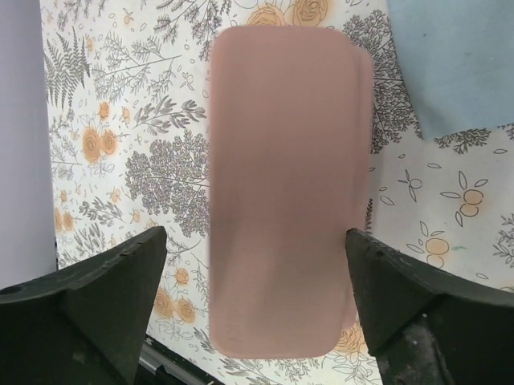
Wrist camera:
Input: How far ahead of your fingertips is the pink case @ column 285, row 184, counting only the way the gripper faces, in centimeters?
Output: 1.9 centimeters
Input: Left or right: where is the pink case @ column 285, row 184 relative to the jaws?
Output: right
